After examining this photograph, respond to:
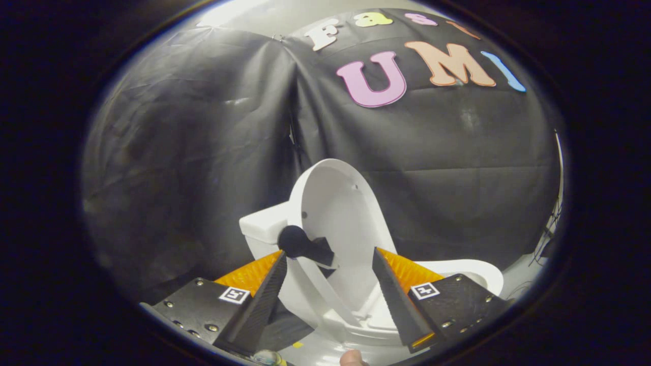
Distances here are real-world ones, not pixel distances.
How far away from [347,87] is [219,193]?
31.46 inches

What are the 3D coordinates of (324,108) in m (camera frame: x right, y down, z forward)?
(-0.024, -0.478, 0.762)

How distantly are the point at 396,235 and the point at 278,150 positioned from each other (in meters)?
0.679

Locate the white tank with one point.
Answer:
[258,226]

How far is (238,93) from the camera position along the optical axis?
1.756 ft

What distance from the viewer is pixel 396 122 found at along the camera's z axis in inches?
24.20

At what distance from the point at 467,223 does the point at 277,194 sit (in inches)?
30.66

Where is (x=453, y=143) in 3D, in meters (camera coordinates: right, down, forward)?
(0.478, -0.206, 0.489)

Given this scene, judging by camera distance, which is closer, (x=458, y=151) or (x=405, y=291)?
(x=405, y=291)

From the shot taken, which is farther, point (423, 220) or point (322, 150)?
point (322, 150)

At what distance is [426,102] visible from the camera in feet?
1.679

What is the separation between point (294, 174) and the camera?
2.303ft

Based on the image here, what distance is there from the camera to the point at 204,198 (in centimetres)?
44.6

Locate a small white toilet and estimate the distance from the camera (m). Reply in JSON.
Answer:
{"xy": [456, 268], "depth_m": 0.334}

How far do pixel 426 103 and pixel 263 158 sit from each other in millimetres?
706

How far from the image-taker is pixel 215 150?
479mm

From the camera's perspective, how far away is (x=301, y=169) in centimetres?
72.3

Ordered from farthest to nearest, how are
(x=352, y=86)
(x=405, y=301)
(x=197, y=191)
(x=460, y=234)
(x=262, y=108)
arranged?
(x=352, y=86)
(x=262, y=108)
(x=460, y=234)
(x=197, y=191)
(x=405, y=301)

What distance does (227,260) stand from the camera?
0.459m
